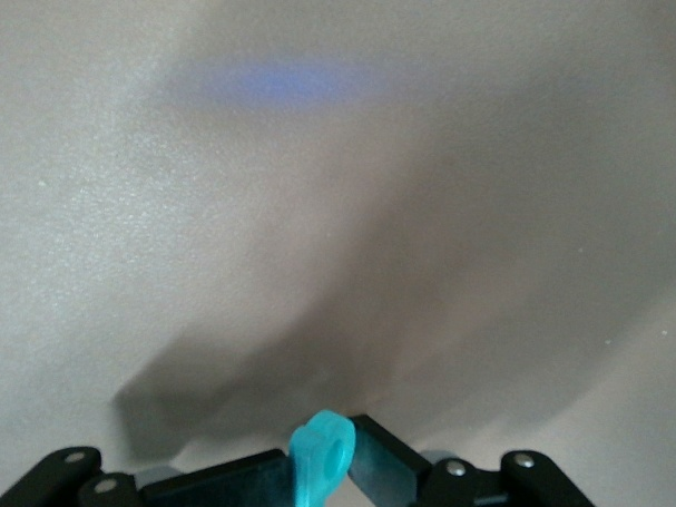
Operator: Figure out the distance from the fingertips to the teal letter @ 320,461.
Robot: About 1.6 inches.
